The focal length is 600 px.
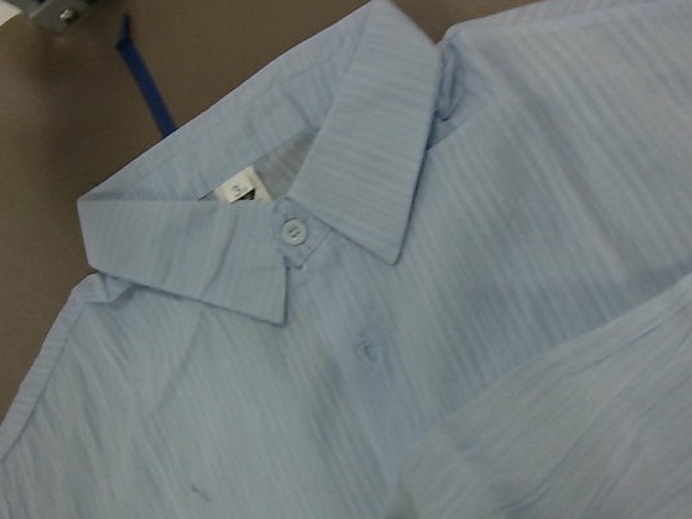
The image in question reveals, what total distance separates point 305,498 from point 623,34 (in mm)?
256

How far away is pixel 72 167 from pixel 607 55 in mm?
286

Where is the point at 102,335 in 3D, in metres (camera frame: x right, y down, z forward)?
(-0.136, 0.042, 0.337)

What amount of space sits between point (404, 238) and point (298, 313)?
6.5cm

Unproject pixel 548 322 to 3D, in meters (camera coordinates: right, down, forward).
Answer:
(0.088, 0.027, 0.263)

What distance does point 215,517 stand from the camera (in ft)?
1.02

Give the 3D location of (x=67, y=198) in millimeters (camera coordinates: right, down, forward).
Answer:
(-162, -36, 351)

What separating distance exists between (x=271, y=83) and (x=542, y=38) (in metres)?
0.13

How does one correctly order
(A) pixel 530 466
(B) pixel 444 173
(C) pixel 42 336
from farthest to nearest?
(C) pixel 42 336
(B) pixel 444 173
(A) pixel 530 466

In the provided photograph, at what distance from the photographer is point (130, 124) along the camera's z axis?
0.34 metres

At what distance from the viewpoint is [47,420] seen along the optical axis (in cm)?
34.8

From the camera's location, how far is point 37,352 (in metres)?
0.35

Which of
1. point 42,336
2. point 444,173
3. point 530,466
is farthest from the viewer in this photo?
point 42,336

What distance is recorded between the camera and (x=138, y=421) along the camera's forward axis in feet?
1.07

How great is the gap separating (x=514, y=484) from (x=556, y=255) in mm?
102

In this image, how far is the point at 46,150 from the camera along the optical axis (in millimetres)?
357

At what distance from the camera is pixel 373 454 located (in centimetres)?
28.5

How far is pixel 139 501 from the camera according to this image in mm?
325

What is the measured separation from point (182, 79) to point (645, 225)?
9.50 inches

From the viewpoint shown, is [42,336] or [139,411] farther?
[42,336]

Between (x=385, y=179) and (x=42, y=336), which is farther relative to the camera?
(x=42, y=336)

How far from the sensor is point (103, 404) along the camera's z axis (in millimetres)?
335

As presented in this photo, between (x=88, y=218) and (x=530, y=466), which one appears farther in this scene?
(x=88, y=218)
